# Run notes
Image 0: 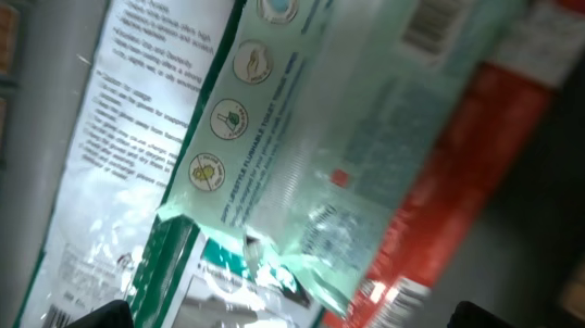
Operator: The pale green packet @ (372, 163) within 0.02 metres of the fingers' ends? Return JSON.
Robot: {"answer": false}
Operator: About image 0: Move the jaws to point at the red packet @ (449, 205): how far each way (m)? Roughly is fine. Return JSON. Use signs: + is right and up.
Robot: {"right_m": 0.06, "up_m": 0.01}
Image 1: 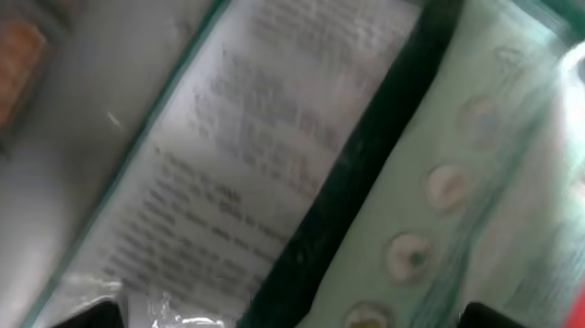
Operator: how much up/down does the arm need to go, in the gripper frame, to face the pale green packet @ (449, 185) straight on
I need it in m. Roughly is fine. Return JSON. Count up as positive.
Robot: {"up_m": 0.03}
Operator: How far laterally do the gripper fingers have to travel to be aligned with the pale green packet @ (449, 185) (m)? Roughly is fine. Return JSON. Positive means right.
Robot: {"right_m": 0.05}
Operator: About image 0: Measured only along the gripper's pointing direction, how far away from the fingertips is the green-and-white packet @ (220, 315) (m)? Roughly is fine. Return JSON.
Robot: {"answer_m": 0.05}
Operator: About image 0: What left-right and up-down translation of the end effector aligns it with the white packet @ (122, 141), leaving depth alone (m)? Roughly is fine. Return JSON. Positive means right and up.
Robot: {"right_m": -0.07, "up_m": 0.03}
